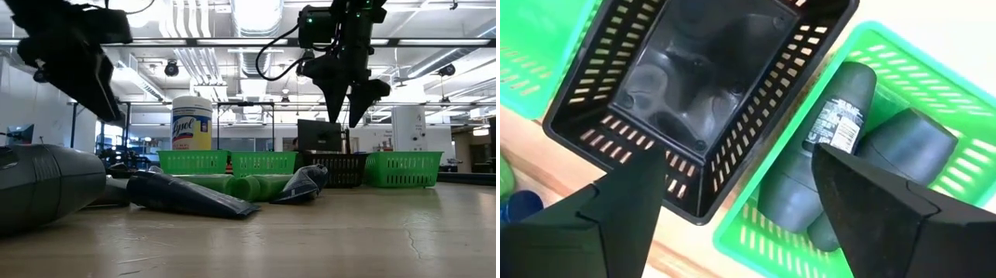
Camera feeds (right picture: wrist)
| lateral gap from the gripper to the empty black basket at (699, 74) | 2.2 cm to the left |
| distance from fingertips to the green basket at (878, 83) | 14.3 cm |
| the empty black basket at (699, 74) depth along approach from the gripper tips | 11.3 cm |
